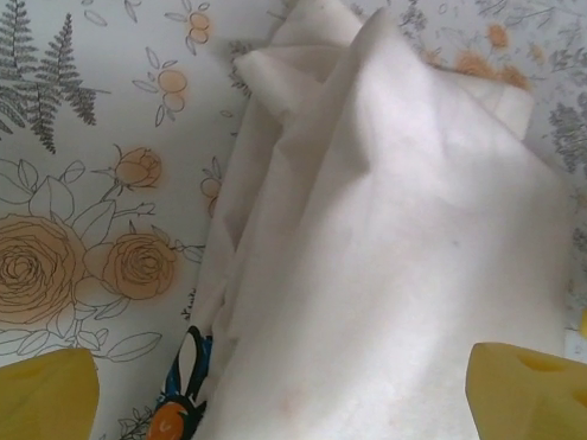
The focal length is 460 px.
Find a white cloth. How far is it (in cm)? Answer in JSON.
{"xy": [389, 235], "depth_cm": 16.2}
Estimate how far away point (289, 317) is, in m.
0.142
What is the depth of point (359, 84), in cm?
15.7
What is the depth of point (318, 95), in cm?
17.3
